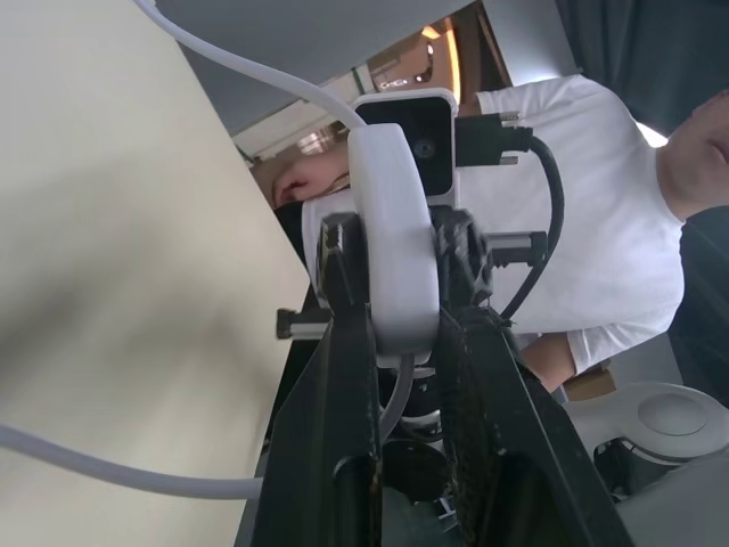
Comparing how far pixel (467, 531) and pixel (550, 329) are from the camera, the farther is pixel (550, 329).
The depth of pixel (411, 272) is 3.4 in.
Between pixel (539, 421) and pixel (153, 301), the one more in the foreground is pixel (539, 421).
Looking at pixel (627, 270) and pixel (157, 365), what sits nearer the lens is pixel (157, 365).
